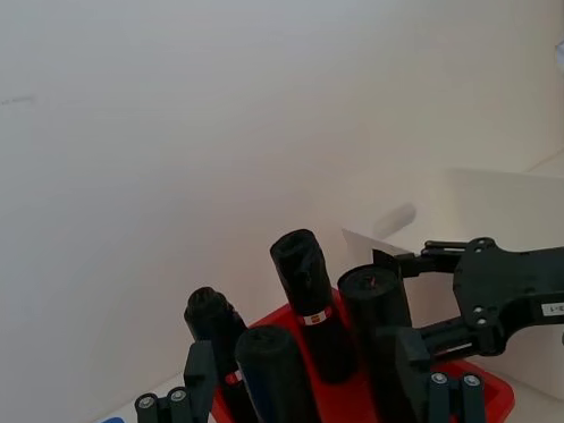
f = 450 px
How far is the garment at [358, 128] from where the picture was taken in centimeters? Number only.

not in frame

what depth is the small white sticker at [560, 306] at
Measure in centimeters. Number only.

25

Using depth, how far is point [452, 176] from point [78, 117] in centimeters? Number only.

46

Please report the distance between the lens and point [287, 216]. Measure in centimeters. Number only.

58

